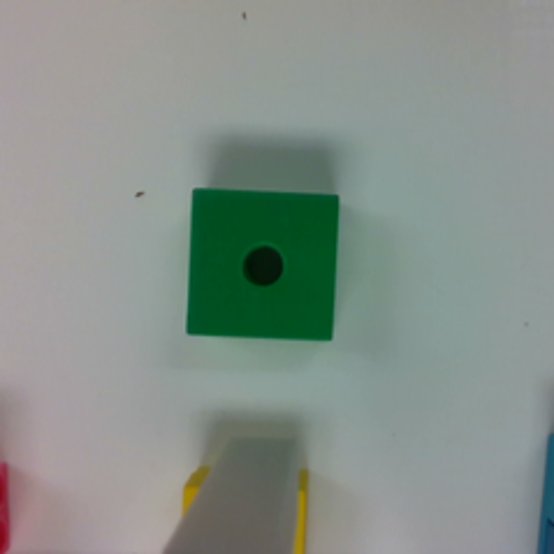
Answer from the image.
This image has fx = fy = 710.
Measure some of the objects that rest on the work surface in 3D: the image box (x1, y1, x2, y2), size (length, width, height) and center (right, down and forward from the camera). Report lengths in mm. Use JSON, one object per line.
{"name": "green cube", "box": [188, 188, 338, 341], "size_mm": [59, 59, 29], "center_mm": [-4, -5, 304]}

